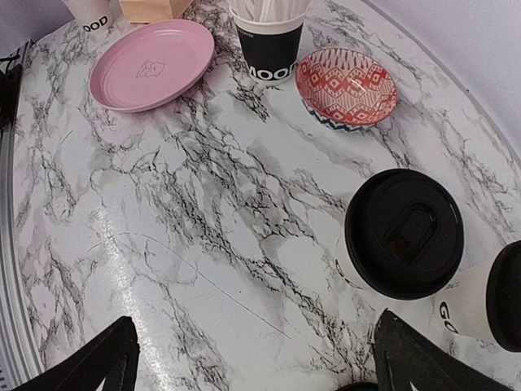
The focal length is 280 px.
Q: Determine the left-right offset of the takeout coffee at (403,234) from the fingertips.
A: 8.9 centimeters right
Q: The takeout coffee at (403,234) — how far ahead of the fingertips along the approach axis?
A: approximately 6.3 centimeters
